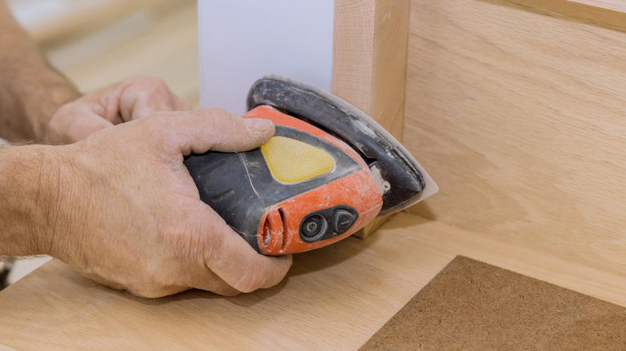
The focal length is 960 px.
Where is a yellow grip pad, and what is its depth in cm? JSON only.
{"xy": [294, 159], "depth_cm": 55.1}
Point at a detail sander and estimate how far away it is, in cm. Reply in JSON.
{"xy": [307, 171], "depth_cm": 54.4}
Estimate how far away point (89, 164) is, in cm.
54.9
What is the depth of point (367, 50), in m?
0.590
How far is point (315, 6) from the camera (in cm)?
60.5
